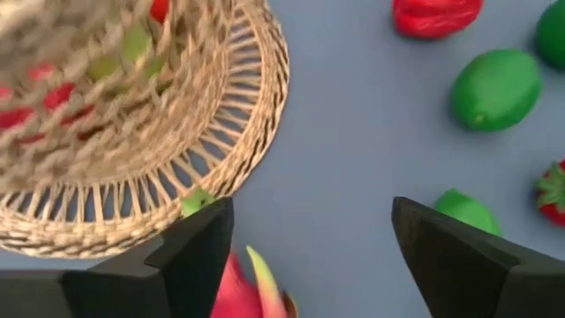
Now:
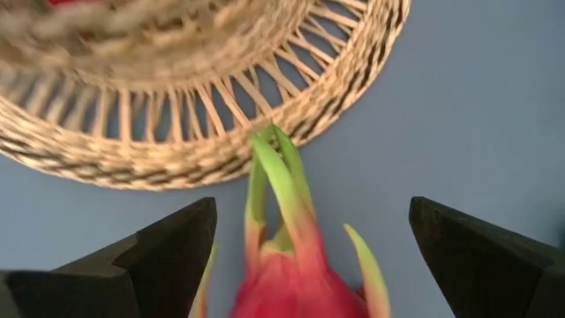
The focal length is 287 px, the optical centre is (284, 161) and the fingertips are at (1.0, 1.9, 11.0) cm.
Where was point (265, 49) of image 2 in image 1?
[192, 136]
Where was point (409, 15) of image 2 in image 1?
[287, 93]
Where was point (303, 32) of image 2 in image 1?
[217, 119]
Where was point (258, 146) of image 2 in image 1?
[191, 207]
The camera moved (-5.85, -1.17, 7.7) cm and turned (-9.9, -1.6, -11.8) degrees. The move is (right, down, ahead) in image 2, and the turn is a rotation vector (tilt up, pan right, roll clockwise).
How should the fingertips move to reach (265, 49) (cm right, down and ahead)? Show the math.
Same point in image 1: (192, 136)
Lens distortion: small
With the camera's turn undone = (192, 136) rotated by (9.9, 1.6, 11.8) degrees = (210, 67)
Disparity in x = 210 - 265 = -55 px
Pixels from centre = 210 - 284 = -74 px
Depth = (focal length * move right - pixels from centre * move ahead) / disparity = (287 * (-5.85) - (-74) * 7.7) / (-55) = (-1678.95 - (-569.8)) / (-55) = -1109.15 / (-55) = 20.2 cm
Right of the camera = (x - centre x) * depth / focal length = (265 - 284) * 20.2 / 287 = -1.3 cm
Down from the camera = (y - centre y) * depth / focal length = (49 - 161) * 20.2 / 287 = -7.9 cm
Offset = (right, down, depth) - fingertips = (-1.3, -7.9, 20.2) - (1.0, 1.9, 11.0) = (-2.3, -9.8, 9.2) cm
Between the fingers? no
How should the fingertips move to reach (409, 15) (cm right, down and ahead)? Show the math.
Same point in image 1: (287, 93)
Lens distortion: small
With the camera's turn undone = (287, 93) rotated by (9.9, 1.6, 11.8) degrees = (315, 41)
Disparity in x = 315 - 409 = -94 px
Pixels from centre = 315 - 284 = 31 px
Depth = (focal length * move right - pixels from centre * move ahead) / disparity = (287 * (-5.85) - 31 * 7.7) / (-94) = (-1678.95 - 238.7) / (-94) = -1917.65 / (-94) = 20.4 cm
Right of the camera ~ 9.0 cm
Down from the camera ~ -10.5 cm
Offset = (right, down, depth) - fingertips = (9.0, -10.5, 20.4) - (1.0, 1.9, 11.0) = (8.0, -12.4, 9.4) cm
Between the fingers? no
